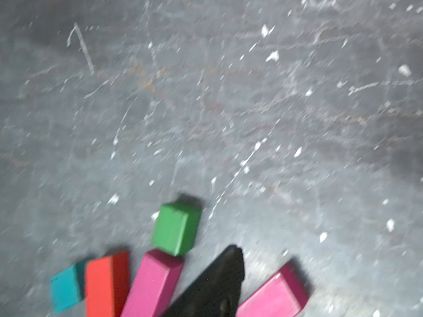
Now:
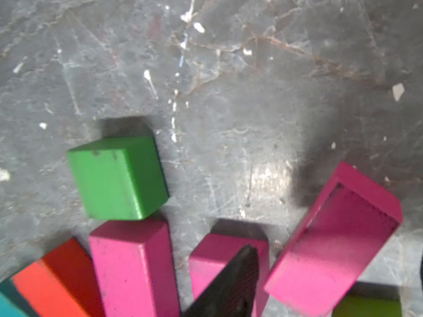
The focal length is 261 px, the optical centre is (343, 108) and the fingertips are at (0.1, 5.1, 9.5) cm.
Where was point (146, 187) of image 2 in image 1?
[186, 238]
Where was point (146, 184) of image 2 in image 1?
[187, 236]
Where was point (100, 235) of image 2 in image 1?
[150, 255]
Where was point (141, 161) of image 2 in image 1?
[191, 223]
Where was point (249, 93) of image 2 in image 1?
[256, 209]
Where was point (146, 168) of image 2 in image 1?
[192, 227]
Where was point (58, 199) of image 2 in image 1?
[133, 224]
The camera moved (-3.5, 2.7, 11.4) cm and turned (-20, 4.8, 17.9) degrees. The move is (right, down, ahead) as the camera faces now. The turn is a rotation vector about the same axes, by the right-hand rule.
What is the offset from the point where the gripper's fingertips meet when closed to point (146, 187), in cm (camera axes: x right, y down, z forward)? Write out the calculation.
Same point in image 1: (186, 238)
Lens distortion: small, but non-square pixels can throw off triangulation
Depth by eye ≈ 11.1 cm
Right of the camera ≈ -8.4 cm
Down from the camera ≈ 3.2 cm
Offset = (right, down, depth) − fingertips = (-8.4, 3.2, 11.1) − (0.1, 5.1, 9.5) = (-8.5, -1.9, 1.6) cm
Would the fingertips close on that exact spot? no
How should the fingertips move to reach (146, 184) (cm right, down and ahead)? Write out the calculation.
Same point in image 1: (187, 236)
Lens distortion: small, but non-square pixels can throw off triangulation
Depth by eye ≈ 11.1 cm
Right of the camera ≈ -8.4 cm
Down from the camera ≈ 3.0 cm
Offset = (right, down, depth) − fingertips = (-8.4, 3.0, 11.1) − (0.1, 5.1, 9.5) = (-8.5, -2.1, 1.6) cm
Would the fingertips close on that exact spot? no
